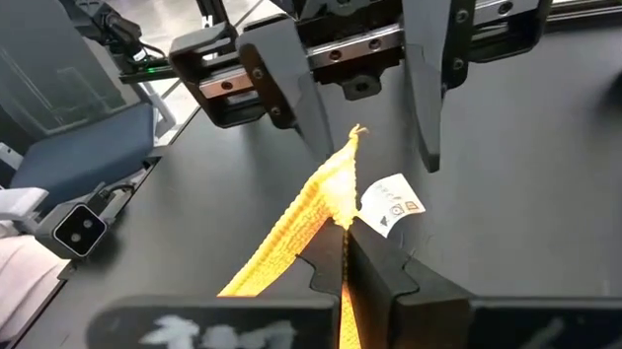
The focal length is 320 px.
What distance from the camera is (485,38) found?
16.2cm

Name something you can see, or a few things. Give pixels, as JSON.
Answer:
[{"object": "small white tag", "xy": [394, 205]}]

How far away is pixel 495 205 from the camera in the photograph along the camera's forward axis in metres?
0.28

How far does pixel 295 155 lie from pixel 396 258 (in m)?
0.32

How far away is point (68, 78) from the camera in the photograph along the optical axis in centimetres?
133.8

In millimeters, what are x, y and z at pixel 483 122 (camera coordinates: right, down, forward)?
(196, -59, 362)

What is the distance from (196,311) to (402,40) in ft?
0.47

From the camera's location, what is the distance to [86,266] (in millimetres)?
325

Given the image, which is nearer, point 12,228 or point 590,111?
point 590,111

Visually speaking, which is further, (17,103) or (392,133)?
(17,103)

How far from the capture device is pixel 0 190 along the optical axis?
2.840 ft

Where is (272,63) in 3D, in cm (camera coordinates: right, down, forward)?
(-1.7, -5.0, 14.3)

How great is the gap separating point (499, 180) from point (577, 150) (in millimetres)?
85

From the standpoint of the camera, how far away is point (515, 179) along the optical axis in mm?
295

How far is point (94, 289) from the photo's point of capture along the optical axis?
0.994ft

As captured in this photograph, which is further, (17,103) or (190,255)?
(17,103)

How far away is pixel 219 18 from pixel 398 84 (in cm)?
32.8

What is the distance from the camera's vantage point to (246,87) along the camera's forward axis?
175mm
